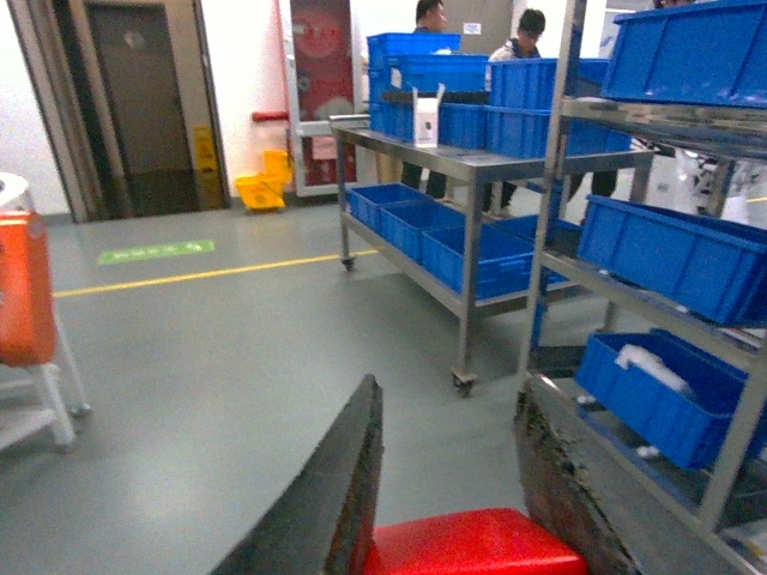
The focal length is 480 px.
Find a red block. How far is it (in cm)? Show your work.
Pixel: (472, 546)
Opposite edges: (373, 541), (561, 541)
Apparent span = 561 - 373 = 188 px
Physical span: about 2.9 cm
Depth = focal length * physical span / apparent span = 480 * 2.9 / 188 = 7.4 cm
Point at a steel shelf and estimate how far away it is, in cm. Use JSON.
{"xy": [554, 180], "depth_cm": 131.2}
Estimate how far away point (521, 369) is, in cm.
158.5
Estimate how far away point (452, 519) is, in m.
0.081
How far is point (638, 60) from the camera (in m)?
1.076
